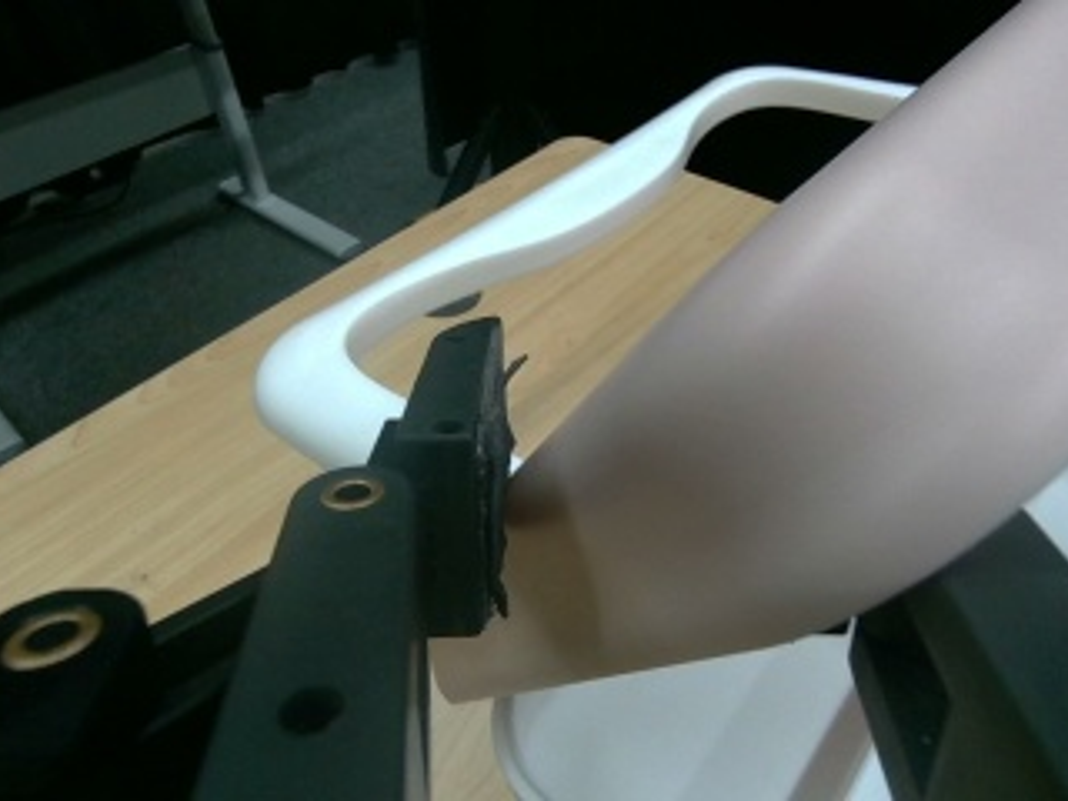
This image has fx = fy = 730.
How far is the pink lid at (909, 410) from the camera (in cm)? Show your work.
True span ≈ 3.3 cm
Opposite edges: (753, 235), (1006, 519)
Span in pixels = sqrt((1006 - 753)^2 + (519 - 235)^2) = 380 px
Distance from the camera = focal length * true span / span in pixels = 730 * 3.3 / 380 = 6.3 cm
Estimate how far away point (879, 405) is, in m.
0.06
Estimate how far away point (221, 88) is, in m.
1.60
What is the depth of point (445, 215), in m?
0.58
